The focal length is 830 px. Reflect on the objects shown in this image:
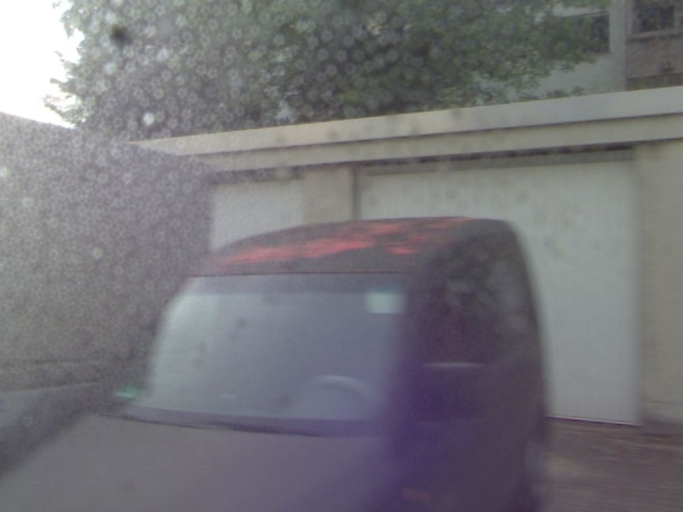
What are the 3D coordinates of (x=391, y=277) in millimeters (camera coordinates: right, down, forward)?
(205, 92, 3757)

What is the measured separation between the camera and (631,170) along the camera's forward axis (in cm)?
727

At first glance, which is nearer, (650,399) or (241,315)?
(241,315)

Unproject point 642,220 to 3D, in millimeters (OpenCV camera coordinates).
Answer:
(2386, -278, 7176)

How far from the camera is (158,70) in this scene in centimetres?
1764

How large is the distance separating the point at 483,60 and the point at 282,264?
1319 cm

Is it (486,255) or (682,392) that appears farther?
(682,392)

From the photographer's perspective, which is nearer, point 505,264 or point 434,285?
point 434,285

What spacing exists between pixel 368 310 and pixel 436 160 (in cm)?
211

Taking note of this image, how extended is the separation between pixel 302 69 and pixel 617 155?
12.3 metres

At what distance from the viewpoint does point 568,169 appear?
747cm

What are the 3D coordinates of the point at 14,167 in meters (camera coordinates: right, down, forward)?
(-2.05, -0.53, 4.96)

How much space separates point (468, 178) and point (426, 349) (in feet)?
14.9

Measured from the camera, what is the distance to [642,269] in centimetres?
717

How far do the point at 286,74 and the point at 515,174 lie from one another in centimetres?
1088

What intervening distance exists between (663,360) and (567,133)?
1.90 metres

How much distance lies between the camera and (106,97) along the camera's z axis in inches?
624

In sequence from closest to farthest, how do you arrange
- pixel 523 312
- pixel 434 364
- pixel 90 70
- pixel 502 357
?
pixel 434 364 → pixel 502 357 → pixel 523 312 → pixel 90 70

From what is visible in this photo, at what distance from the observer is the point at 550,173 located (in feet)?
24.7

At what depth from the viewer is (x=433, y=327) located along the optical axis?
3.62 metres

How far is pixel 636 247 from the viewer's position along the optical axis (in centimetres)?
724

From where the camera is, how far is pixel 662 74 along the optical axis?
25.2m

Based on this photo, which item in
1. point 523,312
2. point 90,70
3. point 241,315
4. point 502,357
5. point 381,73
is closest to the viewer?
point 502,357
